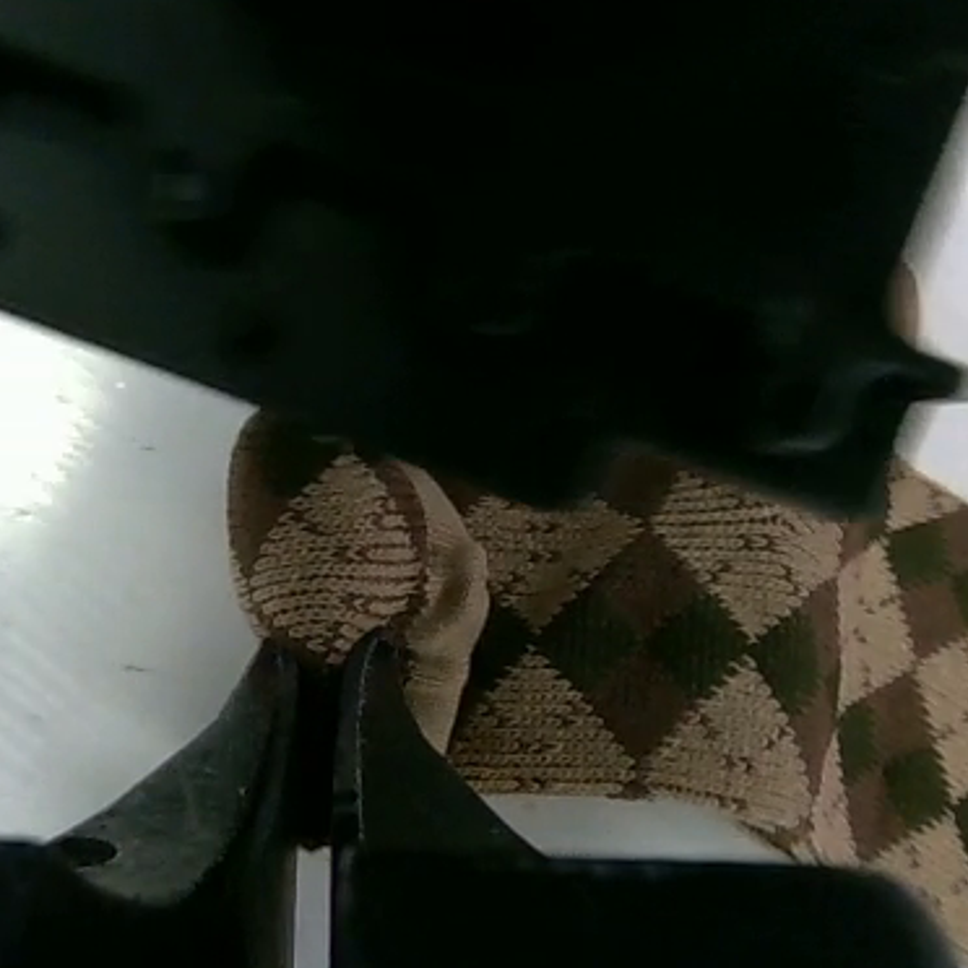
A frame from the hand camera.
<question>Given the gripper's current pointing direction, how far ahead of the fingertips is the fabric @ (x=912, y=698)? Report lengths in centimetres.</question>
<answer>1.1 cm</answer>
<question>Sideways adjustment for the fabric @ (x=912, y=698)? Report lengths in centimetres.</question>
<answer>Right 10.0 cm</answer>
